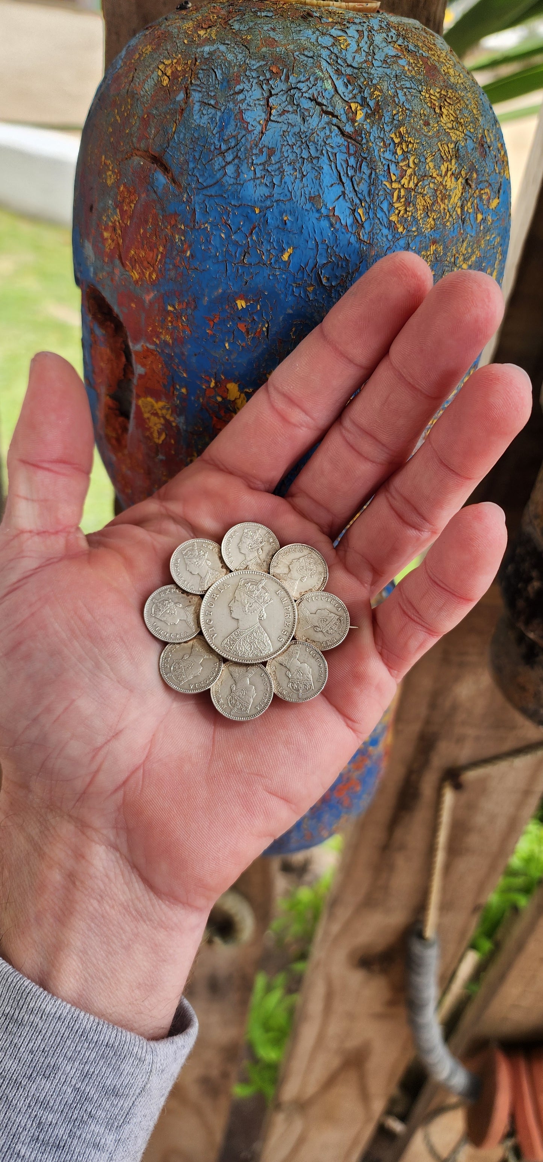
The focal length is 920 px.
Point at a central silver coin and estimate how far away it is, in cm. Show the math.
Position in the image: (248, 617)
Endpoints: (200, 613), (295, 620)
Apparent size = √((295 - 200)² + (620 - 613)²) = 95 px
Physical size ≈ 2.5 cm
Depth = focal length × physical size / apparent size = 920 × 2.5 / 95 = 24.2 cm
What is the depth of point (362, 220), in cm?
20.4
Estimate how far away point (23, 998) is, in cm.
22.1
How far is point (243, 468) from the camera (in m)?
0.239
